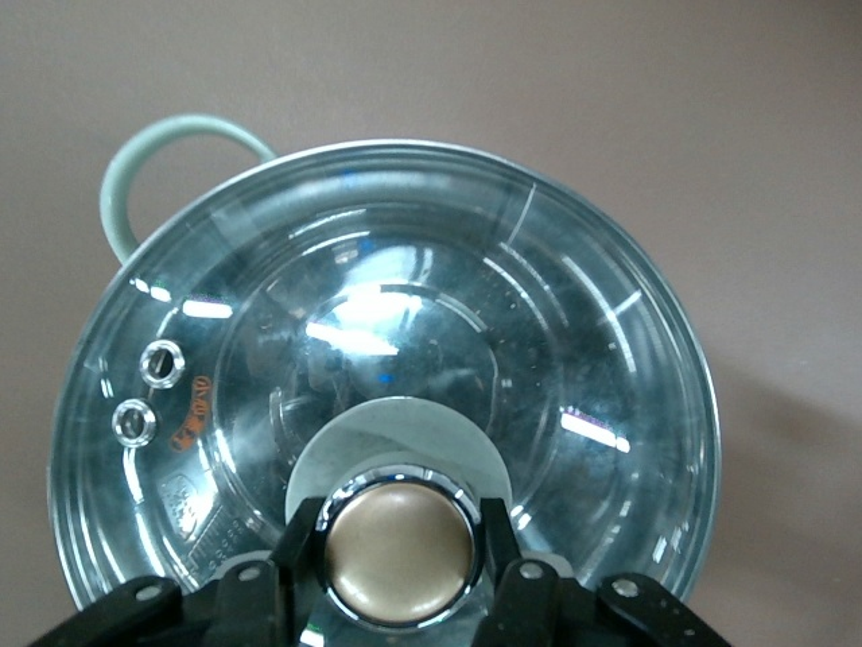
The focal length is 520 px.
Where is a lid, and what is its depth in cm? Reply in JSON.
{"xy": [348, 275], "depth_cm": 22.3}
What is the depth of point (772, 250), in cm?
35.6
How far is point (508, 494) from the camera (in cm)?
18.6
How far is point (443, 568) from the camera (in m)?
0.141
